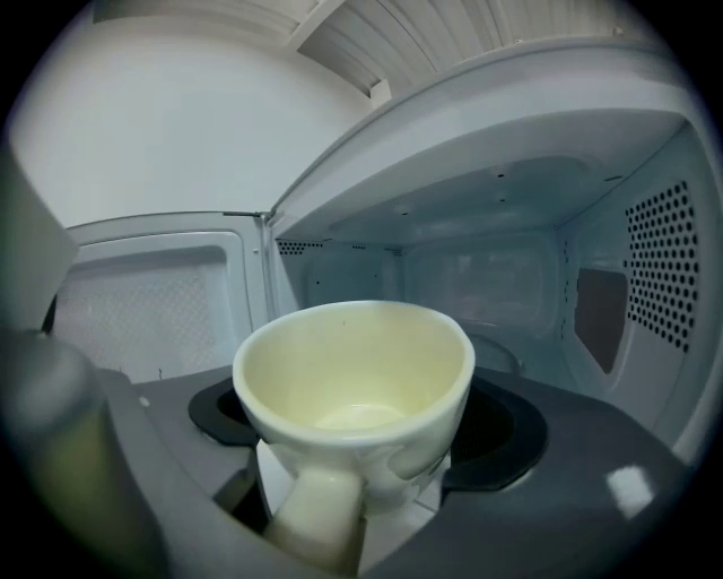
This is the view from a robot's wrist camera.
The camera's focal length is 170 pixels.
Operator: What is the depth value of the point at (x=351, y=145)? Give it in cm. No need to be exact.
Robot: 7
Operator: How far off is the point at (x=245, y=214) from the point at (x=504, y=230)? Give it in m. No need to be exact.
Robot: 0.34
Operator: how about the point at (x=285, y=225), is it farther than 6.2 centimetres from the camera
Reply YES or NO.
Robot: YES.
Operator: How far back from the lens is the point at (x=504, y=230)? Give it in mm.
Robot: 205
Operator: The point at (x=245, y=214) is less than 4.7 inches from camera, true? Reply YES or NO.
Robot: NO.
